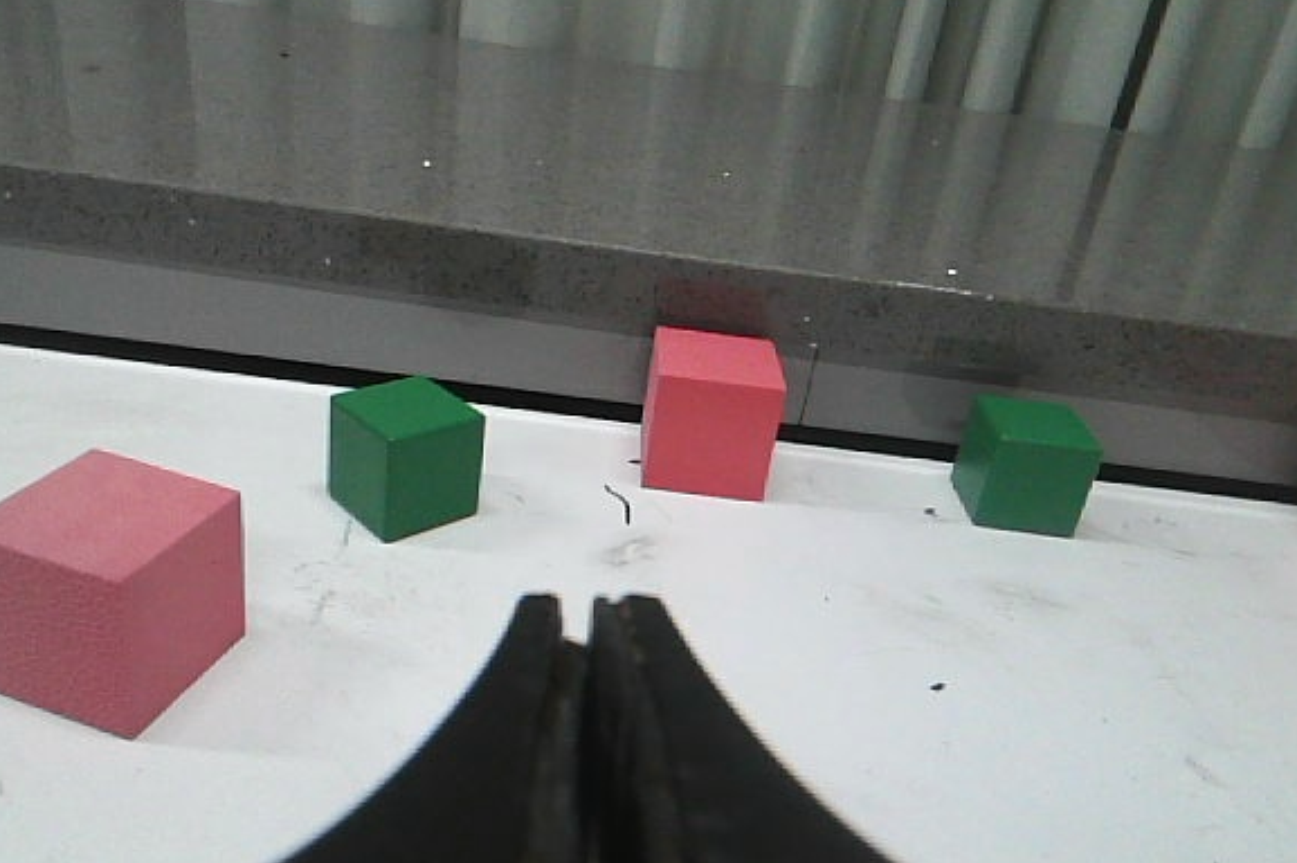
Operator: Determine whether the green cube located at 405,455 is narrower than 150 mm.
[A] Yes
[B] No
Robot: A
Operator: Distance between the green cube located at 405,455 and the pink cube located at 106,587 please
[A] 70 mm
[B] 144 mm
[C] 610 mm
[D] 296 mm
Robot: B
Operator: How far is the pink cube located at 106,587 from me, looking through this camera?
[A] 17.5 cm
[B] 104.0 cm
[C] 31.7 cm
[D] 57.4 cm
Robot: C
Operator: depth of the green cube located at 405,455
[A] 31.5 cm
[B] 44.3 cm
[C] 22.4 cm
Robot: B
